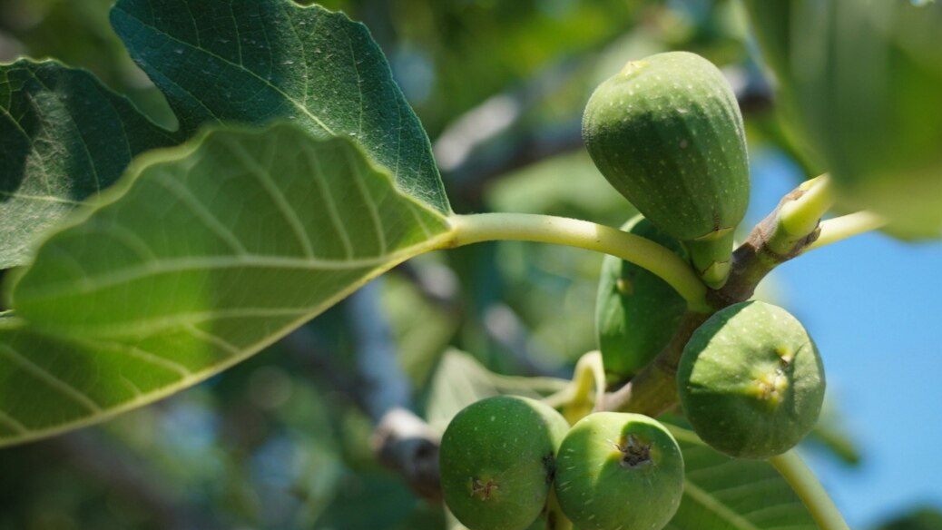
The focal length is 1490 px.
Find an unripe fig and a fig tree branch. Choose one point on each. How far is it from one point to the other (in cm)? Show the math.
Unripe fig: pixel (674, 152), depth ≈ 30.7 cm
Fig tree branch: pixel (734, 292), depth ≈ 32.6 cm
Gap across the image ≈ 3.2 cm
Depth gap = 32.6 - 30.7 = 1.9 cm
Straight-line distance = √(gap across the image² + depth gap²) = √(3.2² + 1.9²) = 3.7 cm
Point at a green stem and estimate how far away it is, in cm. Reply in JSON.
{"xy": [584, 241], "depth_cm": 32.1}
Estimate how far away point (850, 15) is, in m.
0.23
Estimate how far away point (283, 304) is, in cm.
30.3
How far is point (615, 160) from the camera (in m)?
0.31
